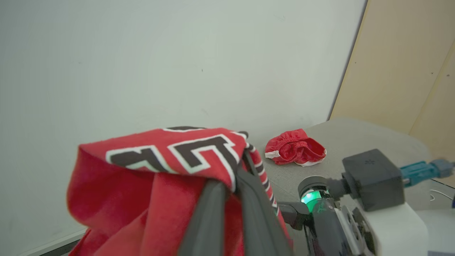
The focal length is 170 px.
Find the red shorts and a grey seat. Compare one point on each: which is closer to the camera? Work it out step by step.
Red shorts: at (295, 147), depth ≈ 54.0 cm
Grey seat: at (355, 134), depth ≈ 78.1 cm
Comparison: 54.0 < 78.1
Closer: red shorts
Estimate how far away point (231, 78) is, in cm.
75.0
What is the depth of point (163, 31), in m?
0.518
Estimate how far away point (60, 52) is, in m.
0.389
